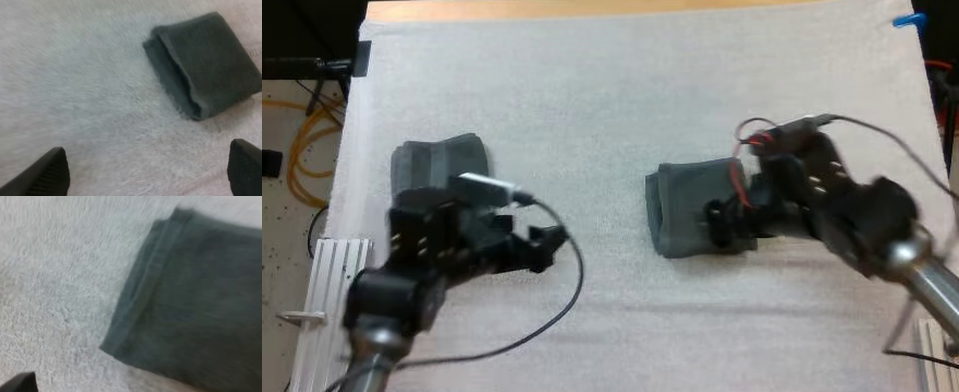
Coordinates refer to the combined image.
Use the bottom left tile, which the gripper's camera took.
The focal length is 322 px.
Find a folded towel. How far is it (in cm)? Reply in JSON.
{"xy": [207, 329], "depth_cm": 28.0}
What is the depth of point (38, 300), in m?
0.330
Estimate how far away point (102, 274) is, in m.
0.315
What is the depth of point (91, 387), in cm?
30.5
